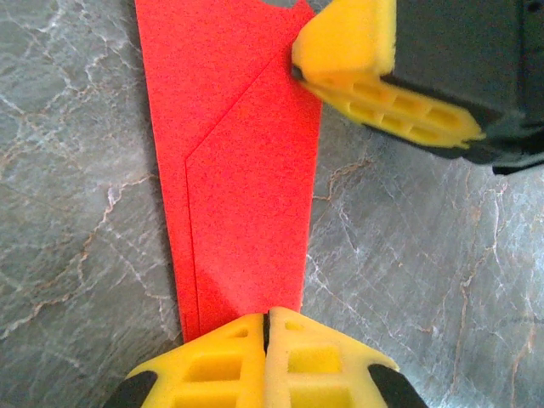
More than 0.07 m between the camera and point x=389, y=205? -> Yep
How far away does point x=87, y=235 sit from the point where this was shot, in meters? -> 0.068 m
What distance is point x=291, y=91 from the camera at, in meters? -> 0.107 m
What's the range from the camera to point x=36, y=337, in meters? -> 0.061 m
dist point x=36, y=337 to point x=87, y=235, in meters? -> 0.020 m
